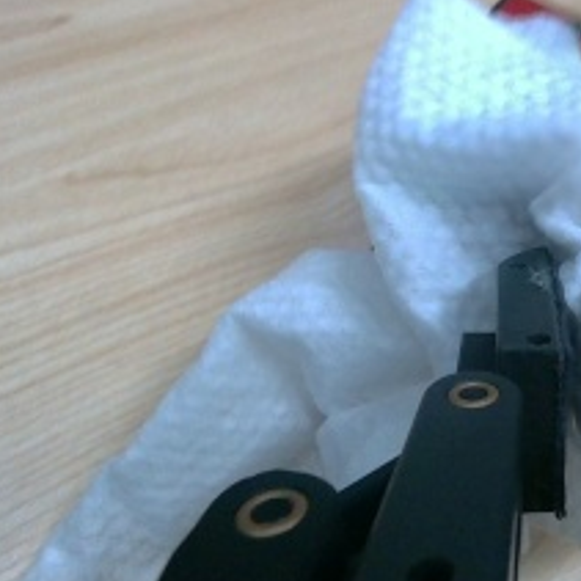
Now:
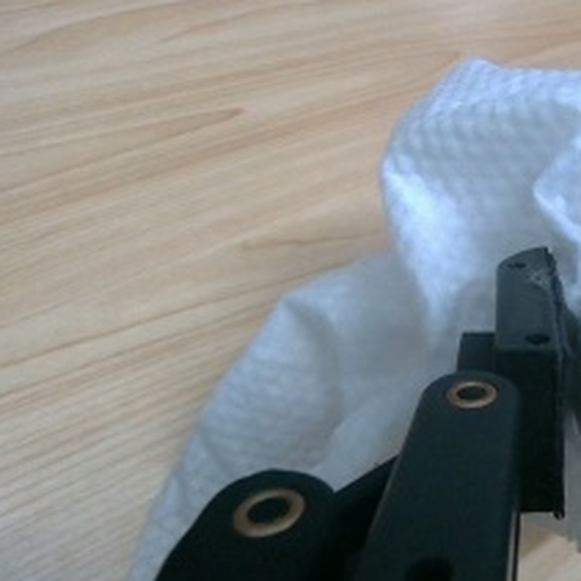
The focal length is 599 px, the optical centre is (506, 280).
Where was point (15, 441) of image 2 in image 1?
out of view
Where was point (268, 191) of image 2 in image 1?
[103, 112]
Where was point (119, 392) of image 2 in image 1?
out of view
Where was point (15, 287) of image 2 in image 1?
out of view
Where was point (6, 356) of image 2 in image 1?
out of view
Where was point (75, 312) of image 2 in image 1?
out of view
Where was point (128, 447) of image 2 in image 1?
out of view
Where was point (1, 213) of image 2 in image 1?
out of view
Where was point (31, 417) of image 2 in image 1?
out of view
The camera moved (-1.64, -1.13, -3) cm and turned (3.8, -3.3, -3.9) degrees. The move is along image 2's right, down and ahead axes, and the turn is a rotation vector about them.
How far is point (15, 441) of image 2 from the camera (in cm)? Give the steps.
Match in image 1: out of view, so can't triangulate
Estimated depth ≈ 13.5 cm
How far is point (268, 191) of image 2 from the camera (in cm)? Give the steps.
Match in image 1: (103, 112)
Lens distortion: small
Corrected for the turn = (103, 112) rotated by (-3.8, 3.3, 3.9) degrees = (168, 135)
Disparity in x = 168 − 268 = -100 px
Pixels from centre = 168 − 506 = -338 px
Depth = (focal length × move right − pixels from centre × move ahead) ÷ disparity = (599 × (-1.64) − (-338) × (-3)) ÷ (-100) = (-982.36 − 1014) ÷ (-100) = -1996.36 ÷ (-100) = 20.0 cm
